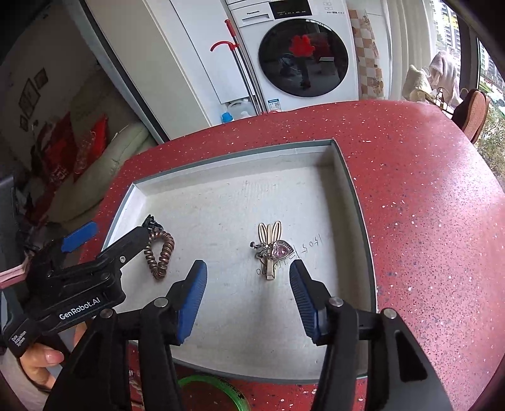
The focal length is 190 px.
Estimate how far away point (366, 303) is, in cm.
10.4
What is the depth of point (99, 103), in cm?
93.7
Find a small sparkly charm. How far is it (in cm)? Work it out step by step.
Pixel: (274, 250)
Edges: (255, 255), (288, 243)
Size in the image = √((288 − 255)² + (255 − 243)²) = 35 px
Actual size ≈ 3.1 cm
Depth = focal length × actual size ÷ size in the image = 190 × 3.1 ÷ 35 = 16.8 cm
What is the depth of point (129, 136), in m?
0.799
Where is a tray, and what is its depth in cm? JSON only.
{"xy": [213, 204], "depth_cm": 22.5}
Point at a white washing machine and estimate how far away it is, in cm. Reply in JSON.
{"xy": [312, 64], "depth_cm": 77.0}
